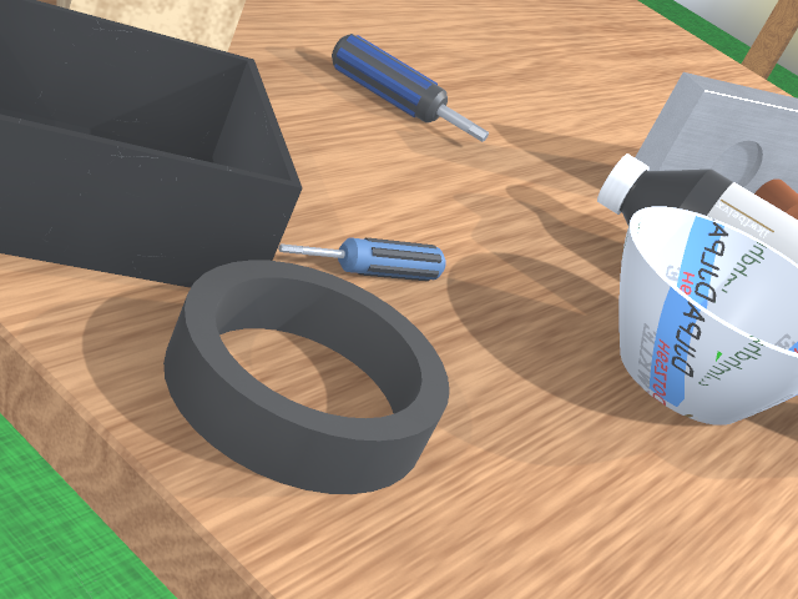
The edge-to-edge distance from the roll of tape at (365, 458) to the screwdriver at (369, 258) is 0.035 metres.
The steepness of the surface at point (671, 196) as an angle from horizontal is 60°.
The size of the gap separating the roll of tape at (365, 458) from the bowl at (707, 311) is 0.110 metres.
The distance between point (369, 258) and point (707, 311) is 0.140 metres.
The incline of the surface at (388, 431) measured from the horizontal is 0°.
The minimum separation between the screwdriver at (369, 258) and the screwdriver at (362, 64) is 0.154 metres.
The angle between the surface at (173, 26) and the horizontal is 90°.
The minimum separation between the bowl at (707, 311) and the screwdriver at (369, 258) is 0.077 metres.
